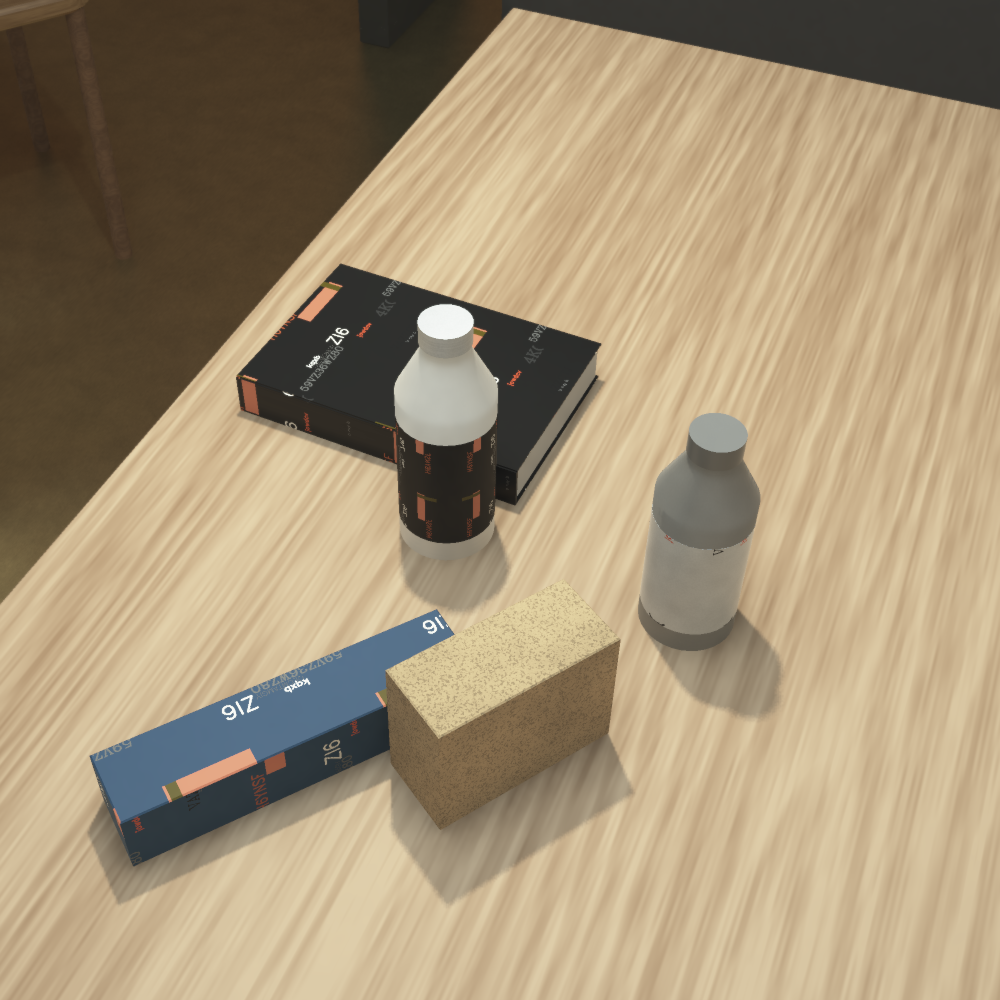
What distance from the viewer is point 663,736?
764mm

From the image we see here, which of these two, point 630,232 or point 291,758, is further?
point 630,232

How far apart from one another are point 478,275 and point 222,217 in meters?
1.48

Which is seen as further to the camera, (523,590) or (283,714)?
(523,590)

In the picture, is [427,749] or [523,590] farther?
[523,590]

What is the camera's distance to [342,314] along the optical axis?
0.97m

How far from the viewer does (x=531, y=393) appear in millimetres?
914

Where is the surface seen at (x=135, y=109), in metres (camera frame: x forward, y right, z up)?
(2.662, -0.685, 0.734)

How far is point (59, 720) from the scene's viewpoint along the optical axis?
76.3 cm

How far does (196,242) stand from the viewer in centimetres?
237.0

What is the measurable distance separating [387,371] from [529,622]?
0.27m

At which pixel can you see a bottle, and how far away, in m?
(446, 439), 0.780 m

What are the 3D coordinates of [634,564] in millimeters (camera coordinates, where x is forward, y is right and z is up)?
(851, 81, -39)

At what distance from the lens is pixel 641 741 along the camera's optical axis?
2.499 feet

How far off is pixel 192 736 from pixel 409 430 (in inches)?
7.99

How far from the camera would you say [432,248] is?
1072 mm

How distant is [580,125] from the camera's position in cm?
120.0

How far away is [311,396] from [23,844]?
1.087ft

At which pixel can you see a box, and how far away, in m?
(501, 701), 0.678 m
